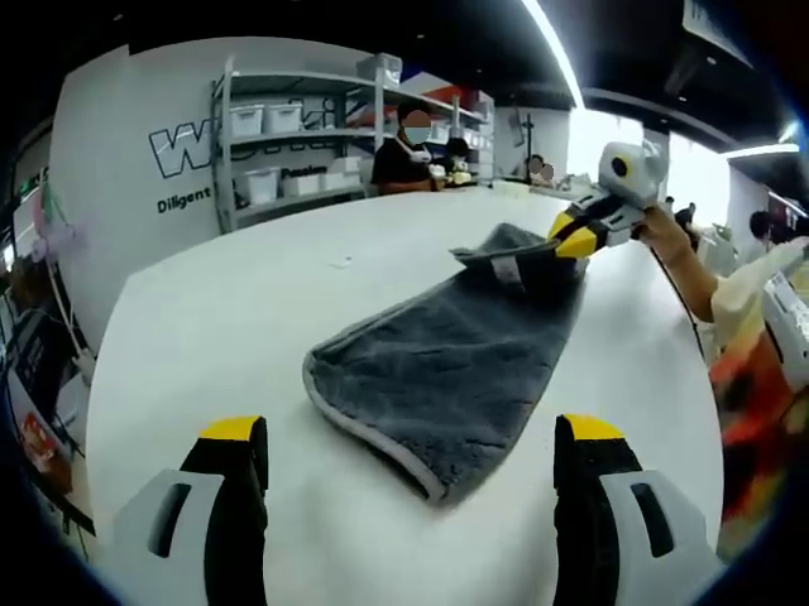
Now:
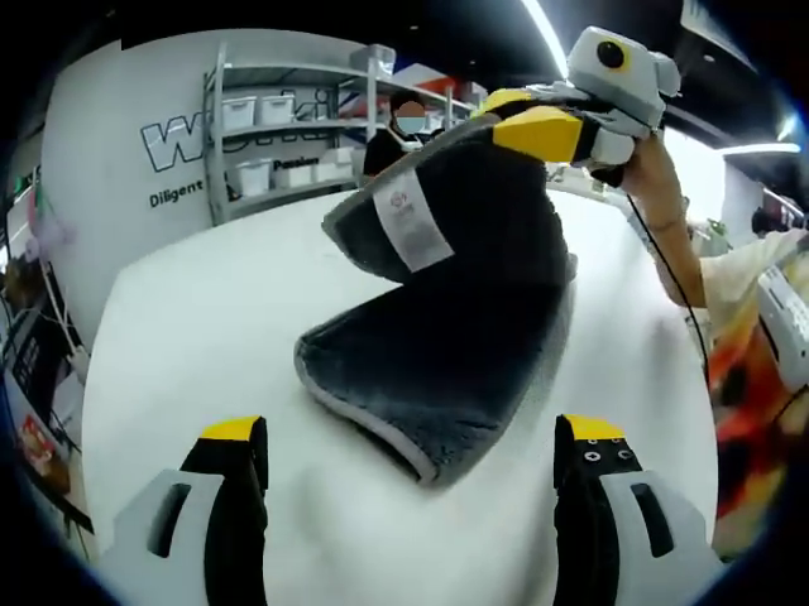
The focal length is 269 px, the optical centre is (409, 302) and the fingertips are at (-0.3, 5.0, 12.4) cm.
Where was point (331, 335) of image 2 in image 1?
[341, 350]
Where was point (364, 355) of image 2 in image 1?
[374, 373]
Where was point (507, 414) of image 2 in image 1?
[515, 431]
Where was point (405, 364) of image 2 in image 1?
[415, 381]
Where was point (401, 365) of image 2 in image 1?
[411, 383]
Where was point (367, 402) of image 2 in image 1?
[376, 420]
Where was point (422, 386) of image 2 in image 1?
[432, 405]
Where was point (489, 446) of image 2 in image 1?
[498, 464]
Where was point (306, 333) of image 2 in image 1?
[316, 348]
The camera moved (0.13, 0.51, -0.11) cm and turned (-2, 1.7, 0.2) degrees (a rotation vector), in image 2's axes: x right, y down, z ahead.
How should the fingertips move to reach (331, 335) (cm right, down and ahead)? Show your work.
Same point in image 1: (341, 350)
Lens distortion: small
Without the rotation = (341, 350) rotated by (2, -1.7, -0.2) degrees = (333, 341)
Disparity in y = 341 - 335 = 6 px, too small to triangulate
Estimated depth ≈ 20.1 cm
Right of the camera ≈ -6.0 cm
Down from the camera ≈ 2.5 cm
From the fingertips = (right, down, depth) - fingertips = (-6.0, 2.5, 20.1) - (-0.3, 5.0, 12.4) = (-5.7, -2.5, 7.7) cm
Between the fingers? no
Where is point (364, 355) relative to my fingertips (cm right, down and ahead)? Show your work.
Same point in image 1: (374, 373)
Lens distortion: small
Without the rotation = (374, 373) rotated by (2, -1.7, -0.2) degrees = (366, 363)
Disparity in y = 363 - 355 = 8 px, too small to triangulate
Estimated depth ≈ 18.9 cm
Right of the camera = (x - centre x) · depth / focal length = (364 - 409) · 18.9 / 269 = -3.2 cm
Down from the camera = (y - centre y) · depth / focal length = (355 - 302) · 18.9 / 269 = 3.7 cm
From the fingertips = (right, down, depth) - fingertips = (-3.2, 3.7, 18.9) - (-0.3, 5.0, 12.4) = (-2.9, -1.3, 6.5) cm
Between the fingers? no
